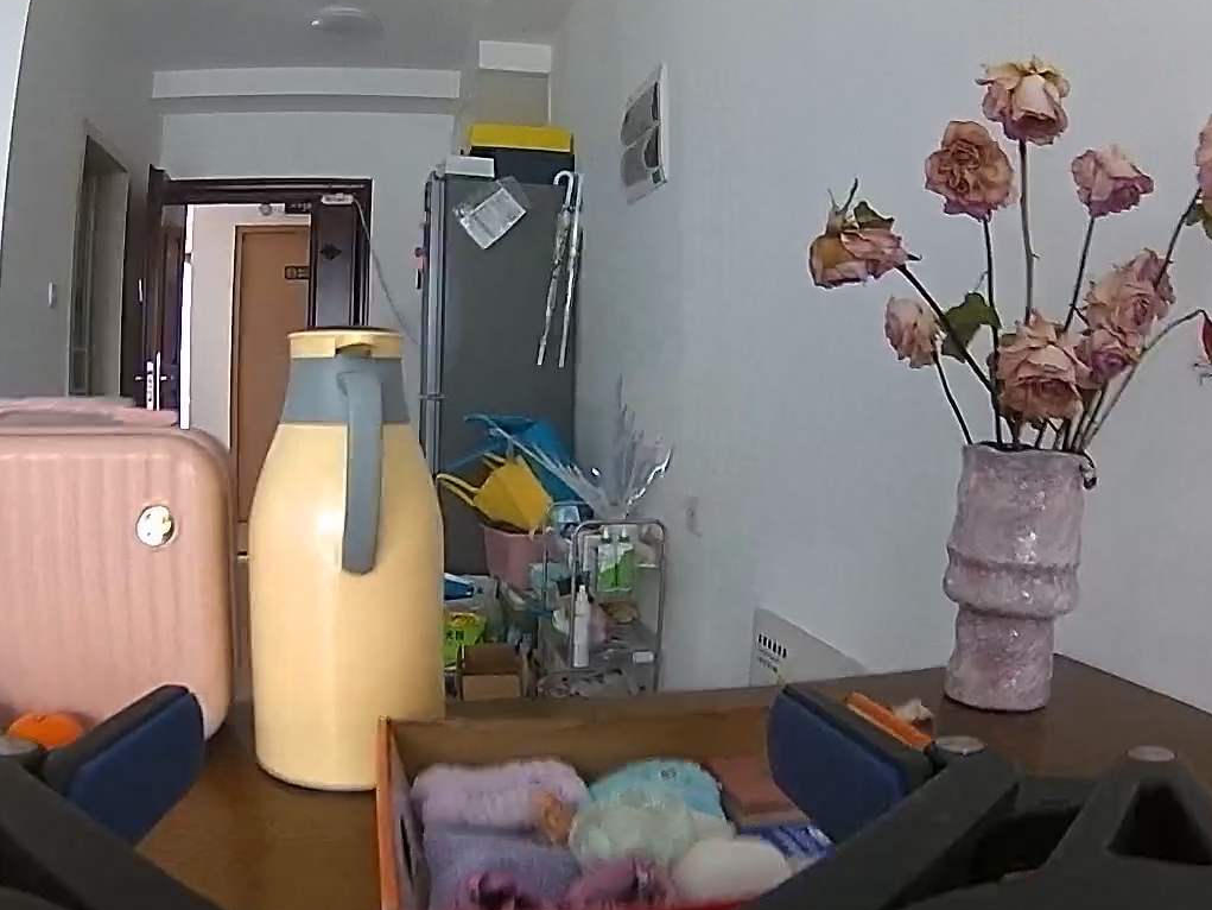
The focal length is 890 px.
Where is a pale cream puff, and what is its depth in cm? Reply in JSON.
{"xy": [633, 832], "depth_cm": 39.9}
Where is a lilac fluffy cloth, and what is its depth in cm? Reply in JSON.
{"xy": [494, 791], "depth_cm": 49.4}
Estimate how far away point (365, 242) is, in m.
4.765
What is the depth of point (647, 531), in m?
2.309
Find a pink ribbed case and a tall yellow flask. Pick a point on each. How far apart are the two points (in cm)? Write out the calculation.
Pink ribbed case: at (36, 577), depth ≈ 56.5 cm
Tall yellow flask: at (348, 582), depth ≈ 56.0 cm
Gap in the image plane ≈ 22.9 cm
Depth gap = 56.5 − 56.0 = 0.5 cm
Distance = √(gap in the image plane² + depth gap²) = √(22.9² + 0.5²) = 22.9 cm
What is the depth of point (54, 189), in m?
2.929
